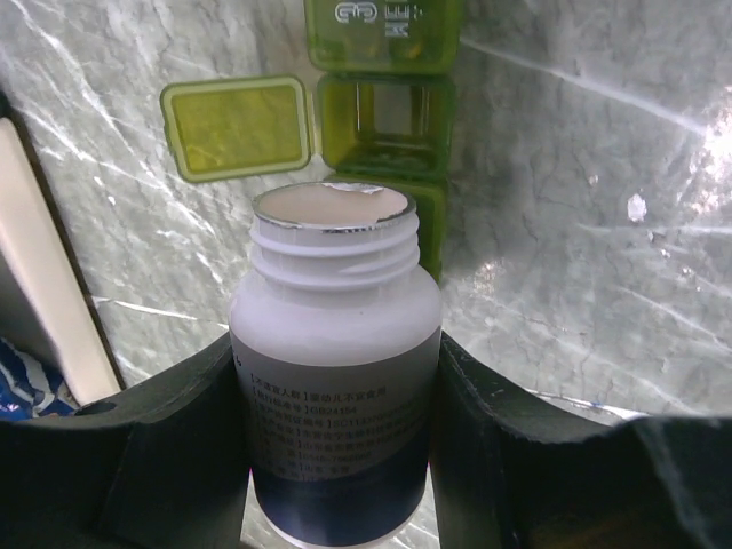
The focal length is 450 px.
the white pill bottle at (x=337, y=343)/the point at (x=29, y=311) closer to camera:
white pill bottle at (x=337, y=343)
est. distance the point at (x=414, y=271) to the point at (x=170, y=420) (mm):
56
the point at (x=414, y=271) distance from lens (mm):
99
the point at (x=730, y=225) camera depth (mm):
126
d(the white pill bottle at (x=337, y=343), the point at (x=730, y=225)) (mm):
120
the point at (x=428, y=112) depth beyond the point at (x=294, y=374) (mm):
43
